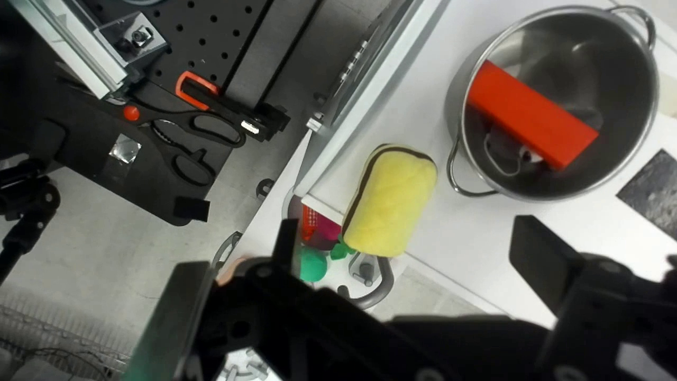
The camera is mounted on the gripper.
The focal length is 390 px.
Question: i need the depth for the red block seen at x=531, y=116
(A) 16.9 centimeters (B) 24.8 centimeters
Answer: (B)

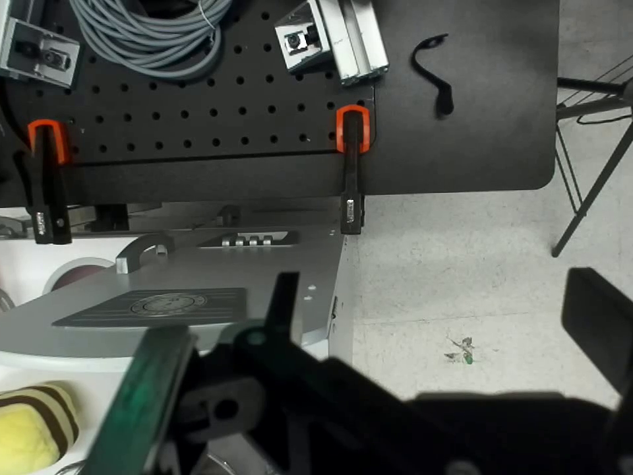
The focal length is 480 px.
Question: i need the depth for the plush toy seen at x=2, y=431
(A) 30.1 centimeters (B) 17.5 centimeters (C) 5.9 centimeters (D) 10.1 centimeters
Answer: (A)

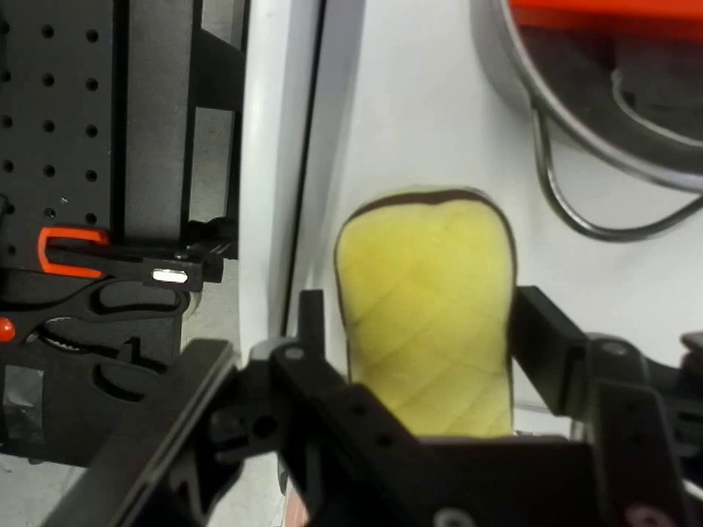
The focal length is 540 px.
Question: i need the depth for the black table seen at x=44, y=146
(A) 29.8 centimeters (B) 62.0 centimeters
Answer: (A)

